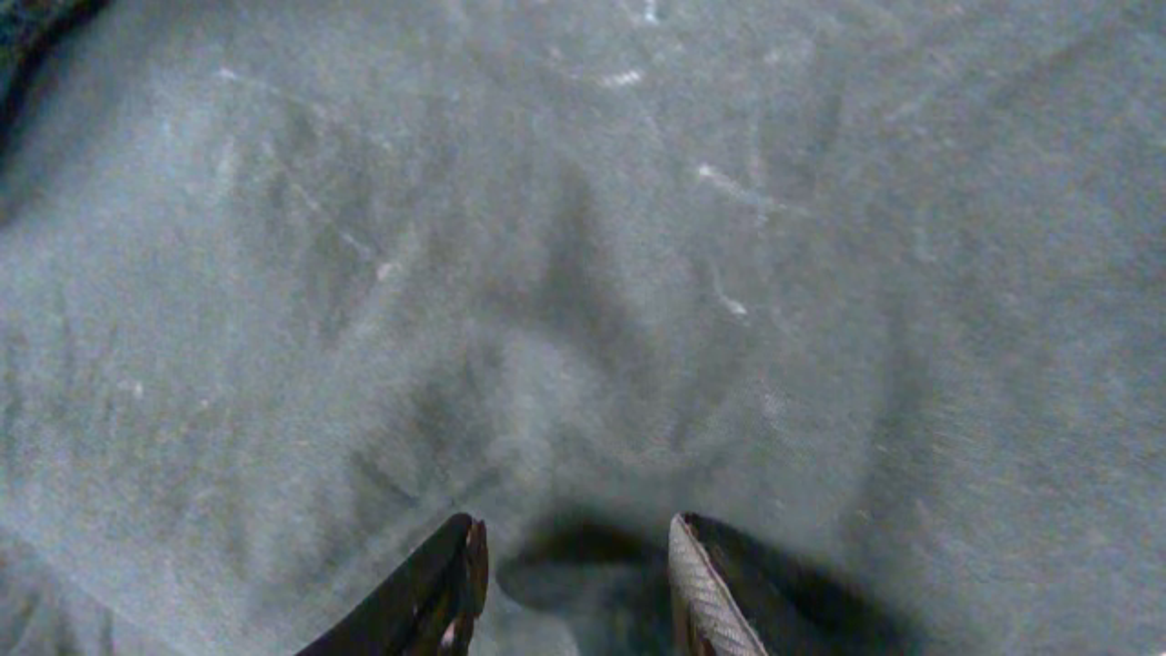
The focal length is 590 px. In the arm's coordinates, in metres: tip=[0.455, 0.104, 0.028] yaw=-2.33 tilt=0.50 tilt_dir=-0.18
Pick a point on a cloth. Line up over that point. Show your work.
Cloth: at (569, 270)
Spot straight below the gripper: (625, 481)
Gap right in the picture ≈ -0.014 m
Gap up in the picture ≈ 0.046 m
Picture right, in the arm's axes = (cos(yaw), sin(yaw)) = (cos(-2.33), sin(-2.33)) = (-0.688, -0.725)
Picture up, in the arm's axes = (-sin(yaw), cos(yaw)) = (0.725, -0.688)
Move = gap right × picture right + gap up × picture up = -0.014 × (-0.688, -0.725) + 0.046 × (0.725, -0.688) = (0.043, -0.021) m
Target = tip + move = (0.455, 0.104) + (0.043, -0.021) = (0.498, 0.083) m
Length of the move = √(0.043² + (-0.021)²) = 0.048 m
Lined up already (within 0.02 m)? 0.048 ≥ 0.02, so no
